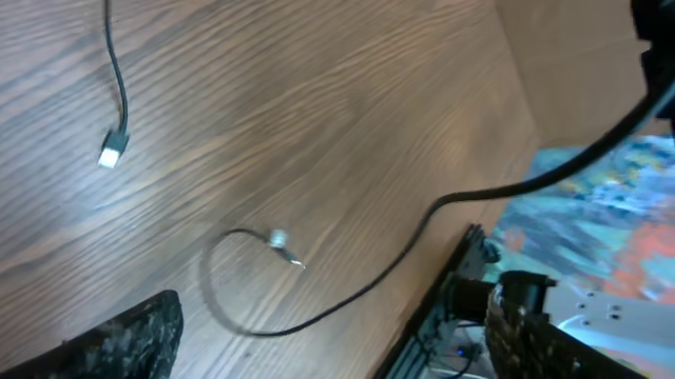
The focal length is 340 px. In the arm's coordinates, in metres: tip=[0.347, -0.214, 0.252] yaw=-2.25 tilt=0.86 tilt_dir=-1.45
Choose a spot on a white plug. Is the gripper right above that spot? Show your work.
White plug: at (109, 156)
Going straight down, the gripper lands at: (148, 253)
Error right in the image ≈ -0.035 m
Error up in the image ≈ 0.081 m
Image right, in the arm's axes = (cos(yaw), sin(yaw)) = (cos(-2.25), sin(-2.25)) = (-0.628, -0.778)
Image up, in the arm's axes = (-sin(yaw), cos(yaw)) = (0.778, -0.628)
Move = error right * image right + error up * image up = -0.035 * (-0.628, -0.778) + 0.081 * (0.778, -0.628) = (0.085, -0.024) m
Goal = tip + move = (0.347, -0.214) + (0.085, -0.024) = (0.432, -0.238) m
Distance to move = sqrt(0.085^2 + (-0.024)^2) = 0.088 m
Lined up (within 0.02 m)? 0.088 >= 0.02, so no
